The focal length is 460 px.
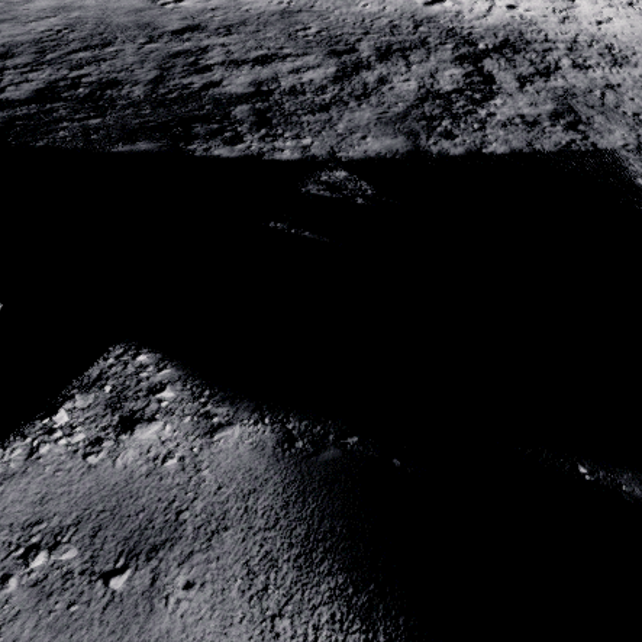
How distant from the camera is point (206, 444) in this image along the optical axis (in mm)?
1614

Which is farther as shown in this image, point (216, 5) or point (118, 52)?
point (216, 5)

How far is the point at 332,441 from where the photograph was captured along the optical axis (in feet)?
5.67

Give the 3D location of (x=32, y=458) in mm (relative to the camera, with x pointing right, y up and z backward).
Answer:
(-841, -396, -1452)

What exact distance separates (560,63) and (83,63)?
1315cm

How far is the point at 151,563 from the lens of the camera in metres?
1.24

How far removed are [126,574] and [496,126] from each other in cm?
1020

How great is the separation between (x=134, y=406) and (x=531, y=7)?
22.7 meters

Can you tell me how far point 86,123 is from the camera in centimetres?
779

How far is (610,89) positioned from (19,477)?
15549 millimetres

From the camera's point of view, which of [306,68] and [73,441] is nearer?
[73,441]

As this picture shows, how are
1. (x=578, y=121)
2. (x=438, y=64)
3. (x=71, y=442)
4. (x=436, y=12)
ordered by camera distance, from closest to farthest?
1. (x=71, y=442)
2. (x=578, y=121)
3. (x=438, y=64)
4. (x=436, y=12)

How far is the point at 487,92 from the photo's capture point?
434 inches

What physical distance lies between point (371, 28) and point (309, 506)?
51.2 ft

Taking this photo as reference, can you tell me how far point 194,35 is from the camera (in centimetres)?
1187

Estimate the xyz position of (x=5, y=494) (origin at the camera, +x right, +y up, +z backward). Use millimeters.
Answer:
(-842, -459, -1338)

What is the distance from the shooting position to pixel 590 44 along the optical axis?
15.2 m

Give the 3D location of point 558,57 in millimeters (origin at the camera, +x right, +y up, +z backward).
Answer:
(7526, 8349, -13608)

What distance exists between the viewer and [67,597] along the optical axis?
114cm

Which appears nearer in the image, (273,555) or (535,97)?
(273,555)

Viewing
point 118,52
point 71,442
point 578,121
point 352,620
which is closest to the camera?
point 352,620

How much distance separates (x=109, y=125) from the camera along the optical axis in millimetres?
7768

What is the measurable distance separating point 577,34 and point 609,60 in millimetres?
2903
